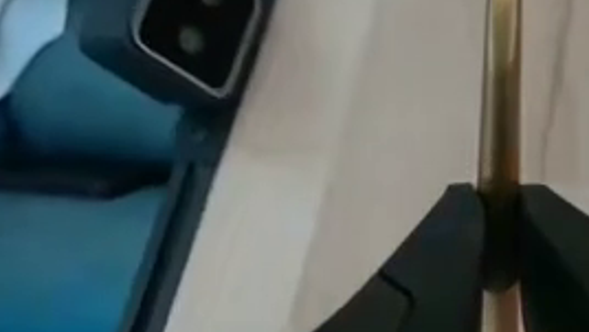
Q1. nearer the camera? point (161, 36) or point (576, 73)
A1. point (576, 73)

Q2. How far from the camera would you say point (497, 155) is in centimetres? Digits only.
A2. 10.0

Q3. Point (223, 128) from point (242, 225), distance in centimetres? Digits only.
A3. 3.7

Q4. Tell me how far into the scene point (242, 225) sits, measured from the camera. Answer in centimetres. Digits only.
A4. 23.9

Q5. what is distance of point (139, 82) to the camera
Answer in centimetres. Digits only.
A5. 23.7

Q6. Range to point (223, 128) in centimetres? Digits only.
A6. 25.6

